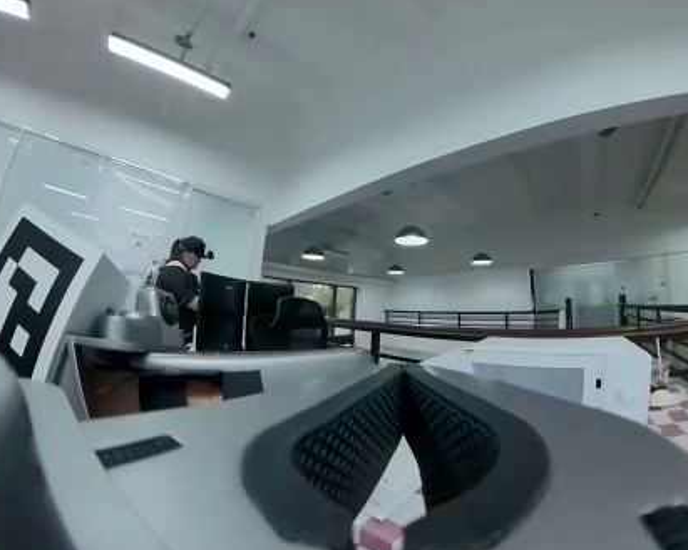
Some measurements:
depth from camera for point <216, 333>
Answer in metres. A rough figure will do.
1.45 metres or so.
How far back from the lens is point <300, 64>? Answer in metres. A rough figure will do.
Around 2.45 metres.
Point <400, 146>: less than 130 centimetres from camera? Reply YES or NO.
NO
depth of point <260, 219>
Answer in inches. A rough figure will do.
Maybe 135 inches.
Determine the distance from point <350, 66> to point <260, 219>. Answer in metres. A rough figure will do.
roughly 2.27 metres
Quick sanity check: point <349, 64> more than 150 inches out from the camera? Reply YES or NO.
NO
